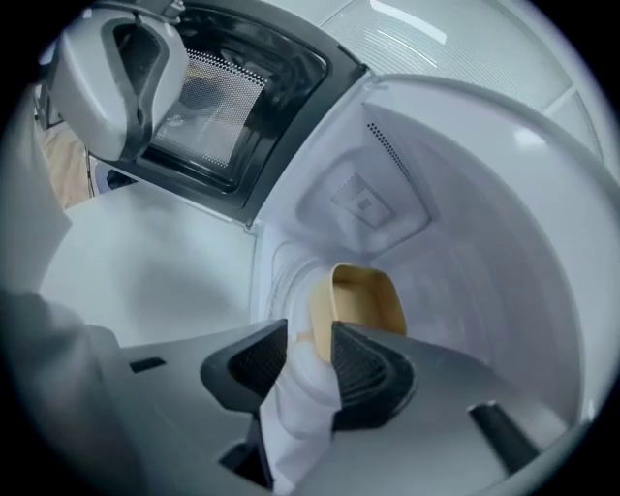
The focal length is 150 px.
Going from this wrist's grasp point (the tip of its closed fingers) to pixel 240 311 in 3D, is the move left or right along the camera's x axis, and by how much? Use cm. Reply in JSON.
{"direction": "left", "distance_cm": 8.1}

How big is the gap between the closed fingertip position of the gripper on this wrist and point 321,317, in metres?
0.044

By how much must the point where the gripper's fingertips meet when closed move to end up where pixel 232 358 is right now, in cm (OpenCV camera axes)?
(-2.4, -0.9, -6.1)

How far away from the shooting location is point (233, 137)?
5.04 inches

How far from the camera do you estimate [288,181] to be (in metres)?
0.154

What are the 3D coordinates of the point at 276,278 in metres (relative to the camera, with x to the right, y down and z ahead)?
(-0.041, 0.036, 0.166)

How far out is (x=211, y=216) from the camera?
7.67 inches

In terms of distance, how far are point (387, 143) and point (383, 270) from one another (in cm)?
26.5

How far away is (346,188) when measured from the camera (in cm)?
19.6

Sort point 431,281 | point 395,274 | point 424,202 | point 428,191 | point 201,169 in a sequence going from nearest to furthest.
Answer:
point 201,169, point 428,191, point 424,202, point 431,281, point 395,274

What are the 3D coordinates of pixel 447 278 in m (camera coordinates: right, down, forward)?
(0.252, 0.057, 0.211)

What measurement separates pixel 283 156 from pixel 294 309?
0.546ft

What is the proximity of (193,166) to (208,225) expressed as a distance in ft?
0.276

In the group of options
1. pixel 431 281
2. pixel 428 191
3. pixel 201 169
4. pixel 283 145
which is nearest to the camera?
pixel 283 145

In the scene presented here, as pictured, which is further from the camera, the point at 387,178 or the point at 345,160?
the point at 387,178

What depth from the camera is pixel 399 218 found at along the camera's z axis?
0.252 metres

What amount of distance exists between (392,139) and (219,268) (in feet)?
0.812

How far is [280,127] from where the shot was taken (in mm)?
114

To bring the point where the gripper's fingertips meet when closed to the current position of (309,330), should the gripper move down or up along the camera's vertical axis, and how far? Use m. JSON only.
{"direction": "down", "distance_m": 0.042}

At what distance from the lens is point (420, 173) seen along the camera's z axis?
0.487 ft

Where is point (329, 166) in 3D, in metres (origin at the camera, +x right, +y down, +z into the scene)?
(0.019, -0.087, 0.142)

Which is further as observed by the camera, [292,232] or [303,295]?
[292,232]

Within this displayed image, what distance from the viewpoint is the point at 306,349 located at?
0.140m

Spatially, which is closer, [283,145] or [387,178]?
[283,145]

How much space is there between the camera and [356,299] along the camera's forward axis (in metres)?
0.214

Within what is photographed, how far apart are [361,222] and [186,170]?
284 millimetres

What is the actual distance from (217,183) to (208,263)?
0.103 metres
